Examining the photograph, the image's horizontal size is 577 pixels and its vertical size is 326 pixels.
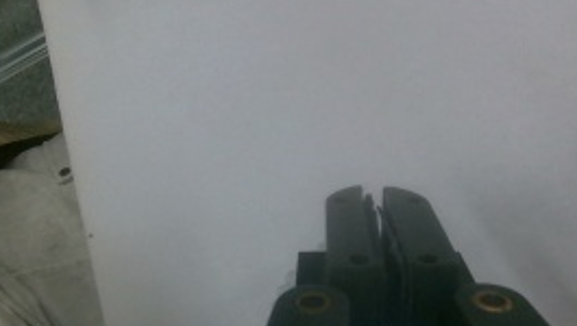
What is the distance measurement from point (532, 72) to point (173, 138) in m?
0.150

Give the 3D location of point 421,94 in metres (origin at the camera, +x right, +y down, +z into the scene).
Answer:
(0.053, -0.027, 0.188)

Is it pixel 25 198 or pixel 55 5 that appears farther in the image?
pixel 25 198

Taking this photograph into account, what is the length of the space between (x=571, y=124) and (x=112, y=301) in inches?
7.32

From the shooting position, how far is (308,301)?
7.2 centimetres

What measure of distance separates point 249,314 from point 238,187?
0.051 meters

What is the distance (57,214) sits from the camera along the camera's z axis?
360 millimetres

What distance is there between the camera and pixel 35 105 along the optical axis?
125.7cm

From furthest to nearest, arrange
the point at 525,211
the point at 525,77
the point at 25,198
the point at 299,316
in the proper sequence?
the point at 25,198 > the point at 525,77 > the point at 525,211 > the point at 299,316

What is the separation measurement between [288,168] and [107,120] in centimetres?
9.3

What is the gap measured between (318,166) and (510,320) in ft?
0.418

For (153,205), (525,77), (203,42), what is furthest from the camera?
(203,42)

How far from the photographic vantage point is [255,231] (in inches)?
7.17

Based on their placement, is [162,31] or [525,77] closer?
[525,77]

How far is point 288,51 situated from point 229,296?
0.110 m

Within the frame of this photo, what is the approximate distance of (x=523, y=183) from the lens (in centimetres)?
16.1

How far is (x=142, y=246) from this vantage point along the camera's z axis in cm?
19.3

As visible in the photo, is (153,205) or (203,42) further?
(203,42)

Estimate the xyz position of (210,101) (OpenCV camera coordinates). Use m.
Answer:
(-0.034, -0.027, 0.216)

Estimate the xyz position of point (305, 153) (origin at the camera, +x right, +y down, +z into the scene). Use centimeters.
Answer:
(0.7, -0.4, 19.1)

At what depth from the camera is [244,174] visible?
194 millimetres

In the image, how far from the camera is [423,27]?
0.201m

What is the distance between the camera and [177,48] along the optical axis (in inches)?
9.25
